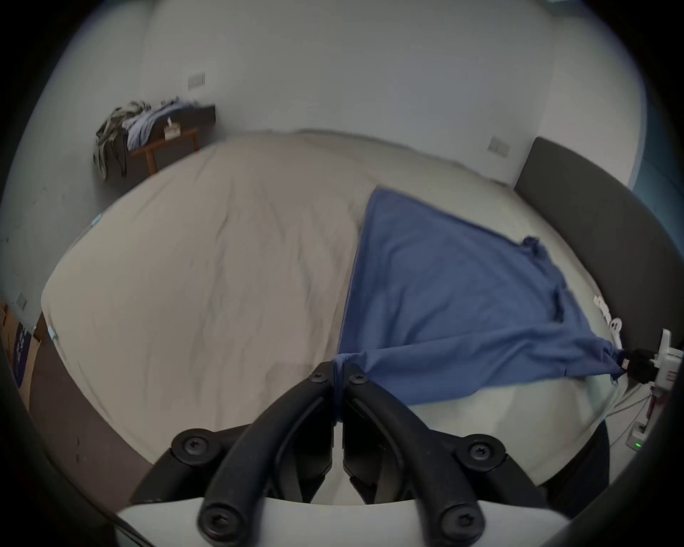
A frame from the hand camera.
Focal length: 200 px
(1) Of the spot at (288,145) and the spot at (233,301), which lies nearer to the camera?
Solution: The spot at (233,301)
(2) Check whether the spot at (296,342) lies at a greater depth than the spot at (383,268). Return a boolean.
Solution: False
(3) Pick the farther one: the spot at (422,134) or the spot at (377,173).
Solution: The spot at (422,134)
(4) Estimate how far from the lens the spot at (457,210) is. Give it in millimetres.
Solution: Approximately 499 mm
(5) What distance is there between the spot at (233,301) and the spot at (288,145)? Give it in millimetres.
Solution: Approximately 820 mm
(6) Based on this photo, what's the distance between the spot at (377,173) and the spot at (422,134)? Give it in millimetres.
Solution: Approximately 826 mm
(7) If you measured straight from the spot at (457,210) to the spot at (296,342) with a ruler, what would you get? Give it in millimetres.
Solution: Approximately 540 mm
